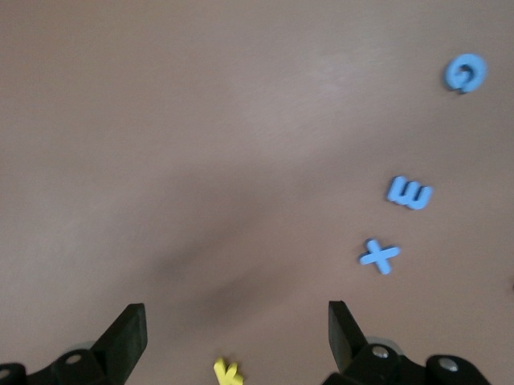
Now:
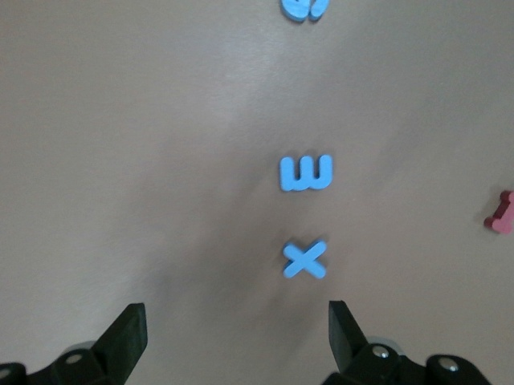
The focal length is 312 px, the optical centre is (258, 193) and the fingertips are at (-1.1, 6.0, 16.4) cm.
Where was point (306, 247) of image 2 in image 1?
[384, 247]
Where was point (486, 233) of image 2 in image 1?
[510, 294]
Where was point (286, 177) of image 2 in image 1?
[393, 191]
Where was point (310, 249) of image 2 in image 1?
[386, 250]
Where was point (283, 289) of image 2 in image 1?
[351, 271]
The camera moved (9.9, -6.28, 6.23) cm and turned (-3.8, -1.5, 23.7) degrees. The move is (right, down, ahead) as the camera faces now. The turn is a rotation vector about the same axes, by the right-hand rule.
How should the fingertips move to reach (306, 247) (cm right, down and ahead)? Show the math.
In image 1: (384, 247)
Lens distortion: small
Corrected for the turn = (384, 247) rotated by (3.8, 1.5, -23.7) degrees = (400, 170)
Parallax in x = 400 - 306 = 94 px
Pixels from centre = 400 - 258 = 142 px
Depth = (focal length × move right - pixels from centre × move ahead) / parallax = (312 × 9.9 - 142 × 6.23) / 94 = (3088.8 - 884.66) / 94 = 2204.14 / 94 = 23.4 cm
Right of the camera = (x - centre x) × depth / focal length = (306 - 258) × 23.4 / 312 = 3.6 cm
Down from the camera = (y - centre y) × depth / focal length = (247 - 193) × 23.4 / 312 = 4.0 cm
Offset = (right, down, depth) - fingertips = (3.6, 4.0, 23.4) - (-1.1, 6.0, 16.4) = (4.7, -2.0, 7.0) cm
Between the fingers? no
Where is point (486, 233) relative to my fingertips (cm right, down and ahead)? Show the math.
In image 1: (510, 294)
Lens distortion: small
Corrected for the turn = (510, 294) rotated by (3.8, 1.5, -23.7) degrees = (537, 162)
Parallax in y = 162 - 233 = -71 px
Pixels from centre = 162 - 193 = -31 px
Depth = (focal length × move down - pixels from centre × move ahead) / parallax = (312 × (-6.28) - (-31) × 6.23) / (-71) = (-1959.36 - (-193.13)) / (-71) = -1766.23 / (-71) = 24.9 cm
Right of the camera ≈ 18.4 cm
Down from the camera ≈ 3.2 cm
Offset = (right, down, depth) - fingertips = (18.4, 3.2, 24.9) - (-1.1, 6.0, 16.4) = (19.5, -2.8, 8.5) cm
Between the fingers? no
